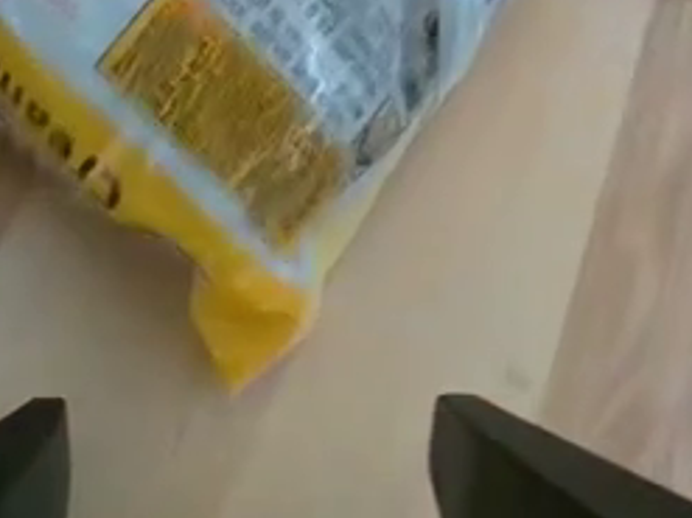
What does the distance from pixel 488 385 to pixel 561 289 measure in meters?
0.024

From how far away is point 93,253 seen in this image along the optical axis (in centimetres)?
12.9

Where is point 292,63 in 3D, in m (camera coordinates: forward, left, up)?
(0.108, 0.007, 0.023)

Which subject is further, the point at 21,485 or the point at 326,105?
the point at 326,105

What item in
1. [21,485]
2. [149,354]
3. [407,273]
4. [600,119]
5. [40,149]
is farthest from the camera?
[600,119]

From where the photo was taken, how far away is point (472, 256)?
159mm

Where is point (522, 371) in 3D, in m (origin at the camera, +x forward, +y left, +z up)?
(0.157, -0.028, -0.019)

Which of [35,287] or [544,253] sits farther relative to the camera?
[544,253]

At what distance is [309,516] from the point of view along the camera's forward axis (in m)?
0.133

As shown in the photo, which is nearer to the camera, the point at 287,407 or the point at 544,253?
the point at 287,407

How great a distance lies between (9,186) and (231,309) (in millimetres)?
38

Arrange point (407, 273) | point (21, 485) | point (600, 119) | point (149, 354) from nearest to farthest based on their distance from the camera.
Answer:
point (21, 485) < point (149, 354) < point (407, 273) < point (600, 119)

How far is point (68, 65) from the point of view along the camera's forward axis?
100 mm

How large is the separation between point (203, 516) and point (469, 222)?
0.068 m

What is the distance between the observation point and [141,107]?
0.336 feet

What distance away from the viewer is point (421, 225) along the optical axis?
156 millimetres

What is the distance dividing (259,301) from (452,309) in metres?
0.048

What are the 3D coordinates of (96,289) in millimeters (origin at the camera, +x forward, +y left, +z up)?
(128, 36, -4)

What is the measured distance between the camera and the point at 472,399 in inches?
4.38

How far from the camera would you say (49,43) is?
100 millimetres

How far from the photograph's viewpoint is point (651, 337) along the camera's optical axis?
0.171 m

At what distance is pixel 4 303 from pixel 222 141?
0.136 ft

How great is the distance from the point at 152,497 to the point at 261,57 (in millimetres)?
62
